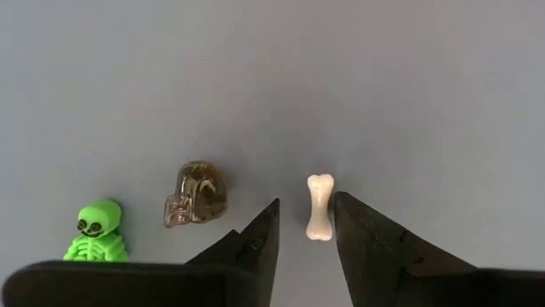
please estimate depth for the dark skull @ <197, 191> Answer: Close to 10.1 cm.
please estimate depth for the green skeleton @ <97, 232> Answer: Close to 10.2 cm.
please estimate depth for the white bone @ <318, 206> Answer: Close to 10.8 cm.
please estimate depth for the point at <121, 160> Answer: Close to 10.9 cm.
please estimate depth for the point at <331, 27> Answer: Close to 10.3 cm.
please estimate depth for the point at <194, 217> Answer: Close to 10.0 cm.
